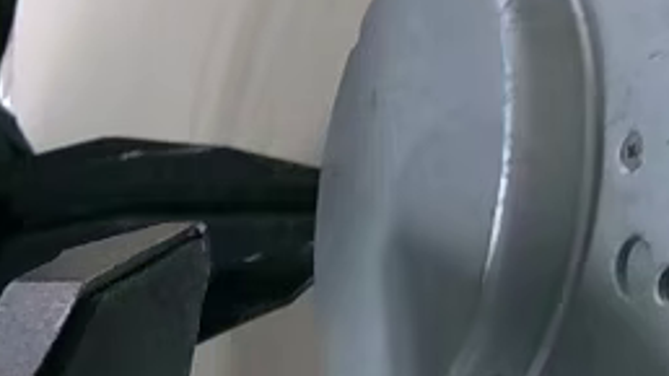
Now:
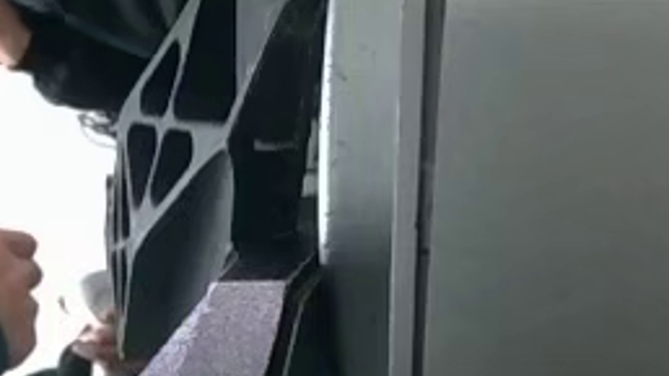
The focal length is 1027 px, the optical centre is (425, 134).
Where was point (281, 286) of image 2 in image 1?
on the gripper
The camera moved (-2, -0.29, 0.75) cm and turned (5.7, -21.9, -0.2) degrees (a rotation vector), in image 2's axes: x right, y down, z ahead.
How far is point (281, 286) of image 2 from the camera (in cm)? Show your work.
Match in image 1: it moves with the camera, so can't triangulate
Depth by eye ≈ 7.9 cm
